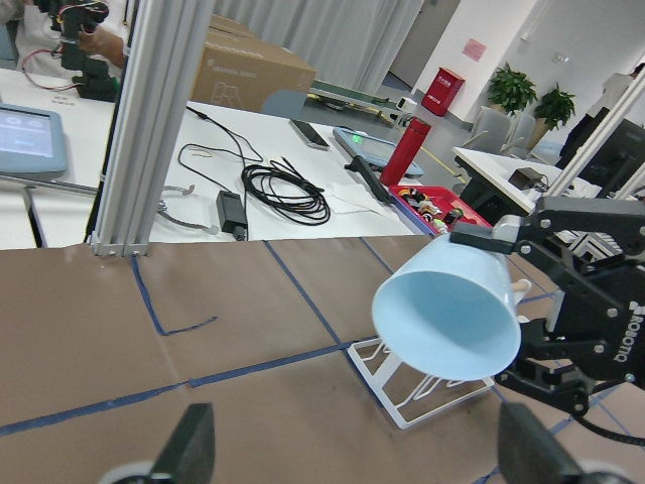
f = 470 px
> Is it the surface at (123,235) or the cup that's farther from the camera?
the surface at (123,235)
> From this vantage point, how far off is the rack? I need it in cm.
65.2 centimetres
